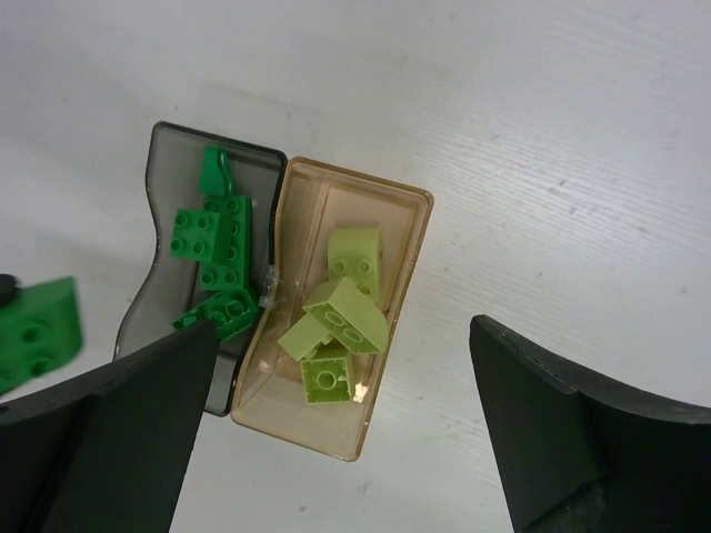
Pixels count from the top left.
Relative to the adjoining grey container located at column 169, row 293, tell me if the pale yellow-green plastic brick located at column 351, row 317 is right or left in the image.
right
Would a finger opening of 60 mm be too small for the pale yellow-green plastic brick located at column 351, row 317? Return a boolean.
False
